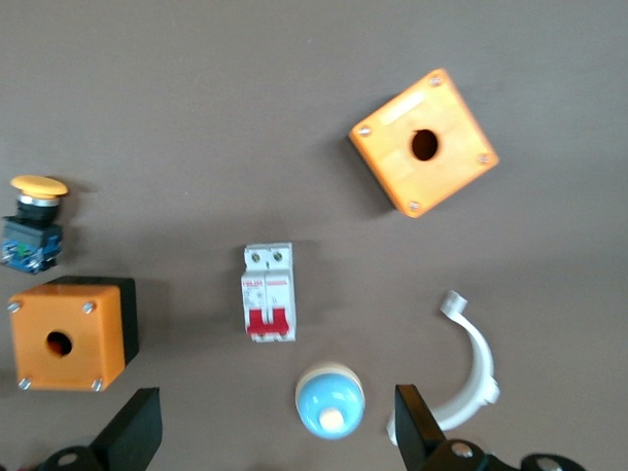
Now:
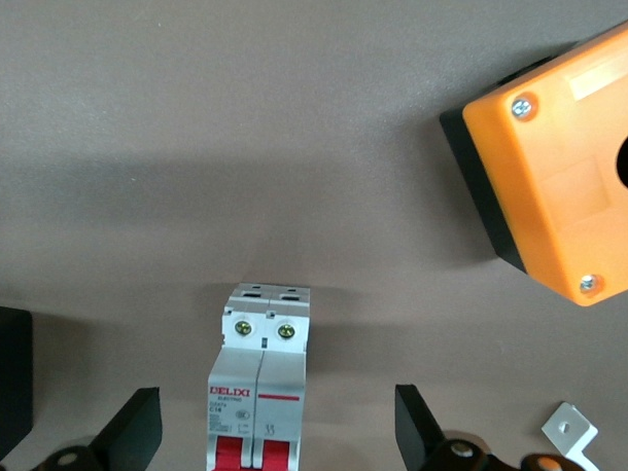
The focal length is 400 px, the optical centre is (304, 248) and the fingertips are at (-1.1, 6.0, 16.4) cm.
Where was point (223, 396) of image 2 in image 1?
[250, 287]
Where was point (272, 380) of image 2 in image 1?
[272, 276]
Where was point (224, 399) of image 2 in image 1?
[250, 289]
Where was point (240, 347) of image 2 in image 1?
[255, 268]
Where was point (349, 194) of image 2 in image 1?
[304, 187]
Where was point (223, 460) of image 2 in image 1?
[254, 321]
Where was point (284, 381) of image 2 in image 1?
[278, 275]
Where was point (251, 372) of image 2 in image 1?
[262, 274]
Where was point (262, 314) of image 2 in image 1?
[264, 249]
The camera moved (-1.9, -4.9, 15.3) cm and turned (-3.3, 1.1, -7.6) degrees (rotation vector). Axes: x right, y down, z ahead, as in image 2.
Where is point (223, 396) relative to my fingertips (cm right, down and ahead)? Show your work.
In image 1: (250, 287)
Lens distortion: small
Without the rotation = (250, 287) rotated by (3.3, -1.1, 7.6) degrees = (239, 256)
Parallax in y = 256 - 396 = -140 px
Pixels from centre = 256 - 248 = 8 px
Depth = (focal length * move down - pixels from centre * move ahead) / parallax = (400 * (-4.9) - 8 * 15.3) / (-140) = (-1960 - 122.4) / (-140) = -2082.4 / (-140) = 14.9 cm
Right of the camera = (x - centre x) * depth / focal length = (223 - 304) * 14.9 / 400 = -3.0 cm
Down from the camera = (y - centre y) * depth / focal length = (396 - 248) * 14.9 / 400 = 5.5 cm
From the fingertips = (right, down, depth) - fingertips = (-3.0, 5.5, 14.9) - (-1.1, 6.0, 16.4) = (-1.9, -0.5, -1.5) cm
If I closed now, would that point be between the fingertips? yes
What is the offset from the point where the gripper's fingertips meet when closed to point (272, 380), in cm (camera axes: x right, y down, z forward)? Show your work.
In image 1: (272, 276)
Lens distortion: small
Without the rotation = (272, 276) rotated by (3.3, -1.1, 7.6) degrees = (262, 248)
Parallax in y = 248 - 380 = -132 px
Pixels from centre = 248 - 248 = 0 px
Depth = (focal length * move down - pixels from centre * move ahead) / parallax = (400 * (-4.9) - 0 * 15.3) / (-132) = (-1960 - 0) / (-132) = -1960 / (-132) = 14.8 cm
Right of the camera = (x - centre x) * depth / focal length = (272 - 304) * 14.8 / 400 = -1.2 cm
Down from the camera = (y - centre y) * depth / focal length = (380 - 248) * 14.8 / 400 = 4.9 cm
From the fingertips = (right, down, depth) - fingertips = (-1.2, 4.9, 14.8) - (-1.1, 6.0, 16.4) = (-0.1, -1.1, -1.6) cm
If I closed now, would that point be between the fingertips? maybe
